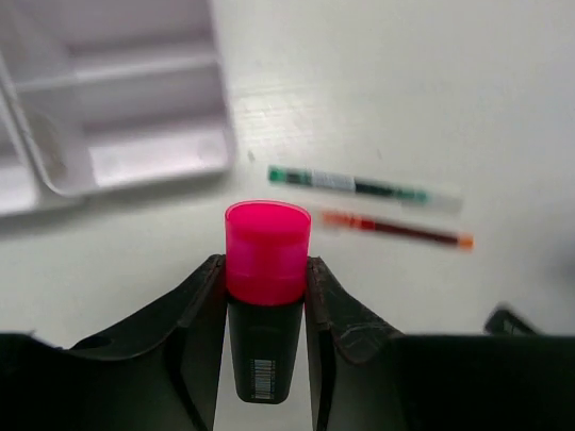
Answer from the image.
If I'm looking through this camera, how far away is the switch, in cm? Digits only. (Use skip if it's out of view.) skip
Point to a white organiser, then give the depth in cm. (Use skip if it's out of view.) column 109, row 162, 26.9 centimetres
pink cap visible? Yes.
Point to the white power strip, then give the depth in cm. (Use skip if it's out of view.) skip
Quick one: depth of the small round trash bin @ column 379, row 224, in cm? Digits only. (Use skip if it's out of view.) skip
